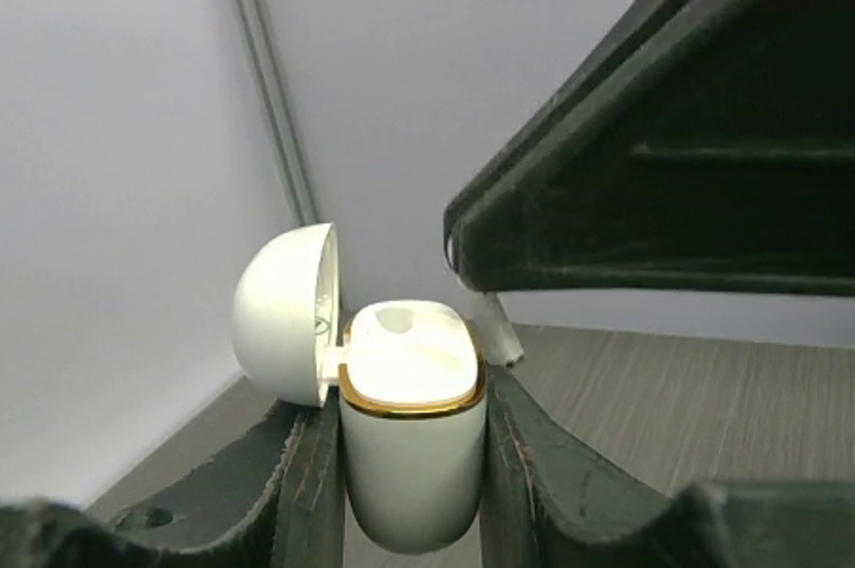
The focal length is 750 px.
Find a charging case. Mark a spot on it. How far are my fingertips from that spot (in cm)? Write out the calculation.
Where the fingertips would meet: pixel (413, 379), depth ≈ 14.9 cm
Charging case: pixel (404, 368), depth ≈ 11.4 cm
Ahead = object depth - fingertip depth = 11.4 - 14.9 = -3.5 cm
Right of the fingertips ≈ -0.1 cm
Down from the fingertips ≈ -0.6 cm
Straight-line distance = √(ahead² + right² + down²) = √((-3.5)² + (-0.1)² + (-0.6)²) = 3.6 cm
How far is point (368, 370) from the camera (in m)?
0.113
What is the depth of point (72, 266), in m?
0.744
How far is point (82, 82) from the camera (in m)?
0.739
